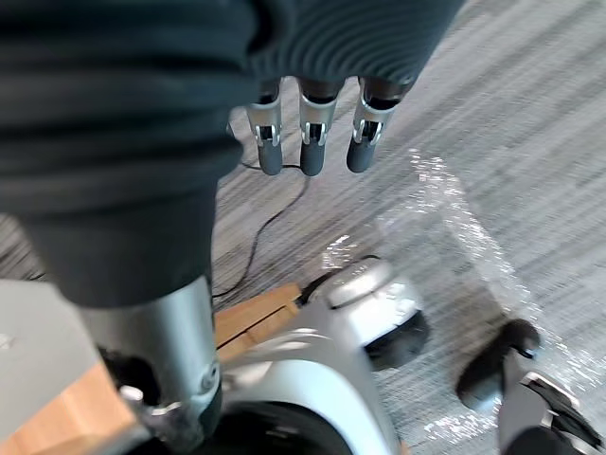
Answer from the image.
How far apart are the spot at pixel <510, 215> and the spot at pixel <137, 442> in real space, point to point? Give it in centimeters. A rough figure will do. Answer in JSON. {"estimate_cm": 75}
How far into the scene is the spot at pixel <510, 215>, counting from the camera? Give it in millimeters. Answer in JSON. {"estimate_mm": 622}
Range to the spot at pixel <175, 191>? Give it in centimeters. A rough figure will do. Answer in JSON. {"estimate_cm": 6}
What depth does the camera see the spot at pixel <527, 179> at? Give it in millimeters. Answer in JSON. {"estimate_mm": 615}
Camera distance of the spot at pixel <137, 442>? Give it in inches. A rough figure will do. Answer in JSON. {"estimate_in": 4}
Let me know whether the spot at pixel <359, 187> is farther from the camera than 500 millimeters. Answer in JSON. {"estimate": true}
